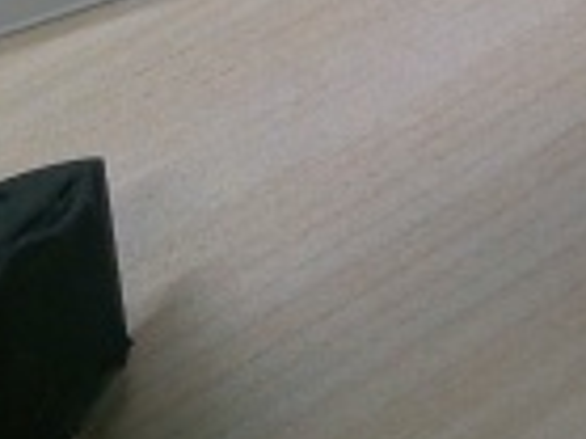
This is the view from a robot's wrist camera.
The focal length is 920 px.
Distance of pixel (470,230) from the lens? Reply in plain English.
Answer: Approximately 10.3cm.
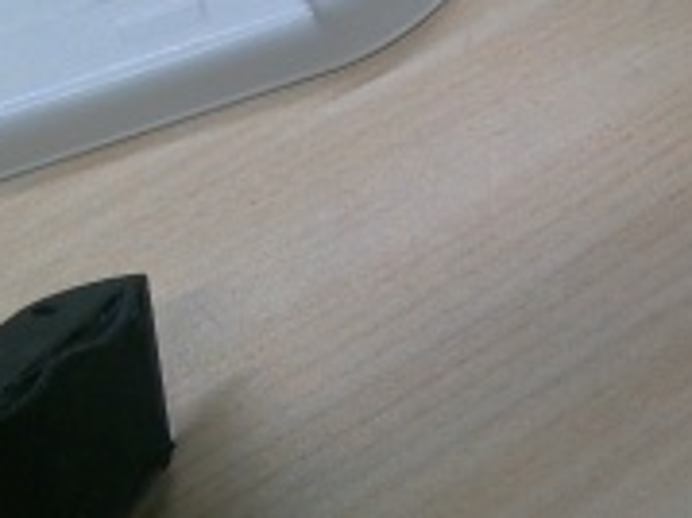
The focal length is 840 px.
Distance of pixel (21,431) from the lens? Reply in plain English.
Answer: Approximately 6.8cm.
